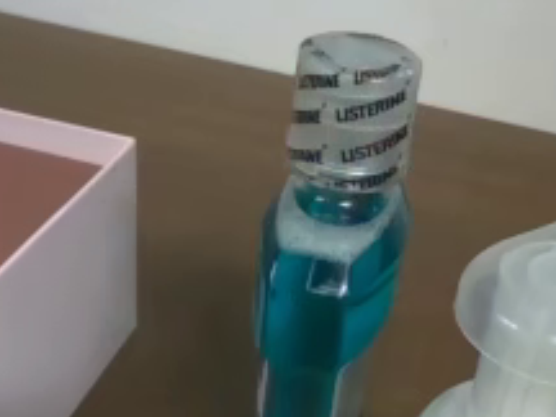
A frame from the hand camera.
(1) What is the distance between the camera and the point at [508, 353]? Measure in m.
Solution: About 0.140 metres from the camera.
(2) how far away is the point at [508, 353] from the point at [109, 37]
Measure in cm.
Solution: Best guess: 59.1 centimetres.
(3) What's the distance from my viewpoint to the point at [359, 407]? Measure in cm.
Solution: Roughly 24.5 centimetres.
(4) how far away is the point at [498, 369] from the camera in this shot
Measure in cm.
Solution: 14.6 centimetres or so.
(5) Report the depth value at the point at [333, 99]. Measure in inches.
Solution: Estimated at 7.9 inches.
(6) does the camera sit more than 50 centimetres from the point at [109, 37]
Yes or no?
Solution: yes
